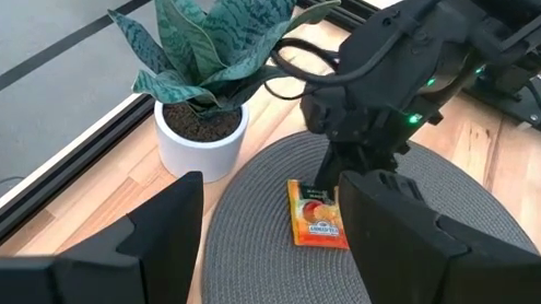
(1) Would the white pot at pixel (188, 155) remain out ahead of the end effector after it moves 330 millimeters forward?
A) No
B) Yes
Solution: A)
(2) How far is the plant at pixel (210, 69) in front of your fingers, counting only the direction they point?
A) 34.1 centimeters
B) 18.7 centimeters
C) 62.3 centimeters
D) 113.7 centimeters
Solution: B)
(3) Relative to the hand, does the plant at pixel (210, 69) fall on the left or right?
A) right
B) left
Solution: B)
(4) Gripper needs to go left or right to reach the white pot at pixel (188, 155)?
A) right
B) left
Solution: B)
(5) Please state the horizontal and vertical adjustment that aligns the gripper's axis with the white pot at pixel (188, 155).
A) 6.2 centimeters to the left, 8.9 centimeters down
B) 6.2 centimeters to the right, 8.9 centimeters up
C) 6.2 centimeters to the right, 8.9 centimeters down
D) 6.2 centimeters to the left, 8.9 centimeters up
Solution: A)
